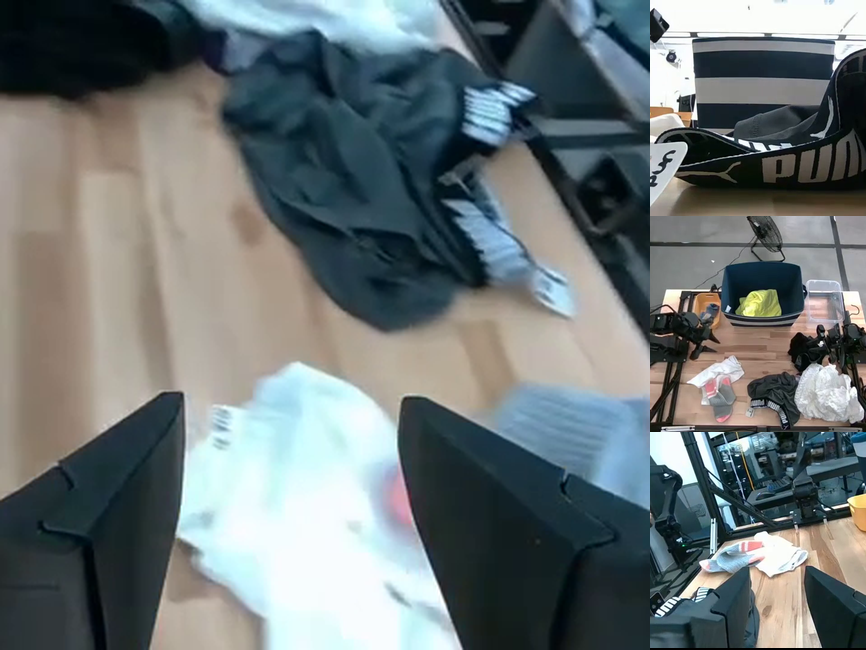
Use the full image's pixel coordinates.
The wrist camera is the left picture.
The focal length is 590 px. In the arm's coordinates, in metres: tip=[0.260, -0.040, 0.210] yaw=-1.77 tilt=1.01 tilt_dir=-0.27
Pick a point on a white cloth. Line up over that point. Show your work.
White cloth: pixel (293, 488)
Where the gripper would land: (220, 637)
Offset right in the image ≈ 0.032 m
Offset up in the image ≈ 0.063 m
Image right, in the arm's axes = (cos(yaw), sin(yaw)) = (cos(-1.77), sin(-1.77)) = (-0.198, -0.980)
Image up, in the arm's axes = (-sin(yaw), cos(yaw)) = (0.980, -0.198)
Move = offset right × image right + offset up × image up = 0.032 × (-0.198, -0.980) + 0.063 × (0.980, -0.198) = (0.055, -0.044) m
Goal = tip + move = (0.260, -0.040) + (0.055, -0.044) = (0.315, -0.084) m
Length of the move = √(0.055² + (-0.044)²) = 0.070 m
Already lined up (within 0.02 m)? 0.070 ≥ 0.02, so no
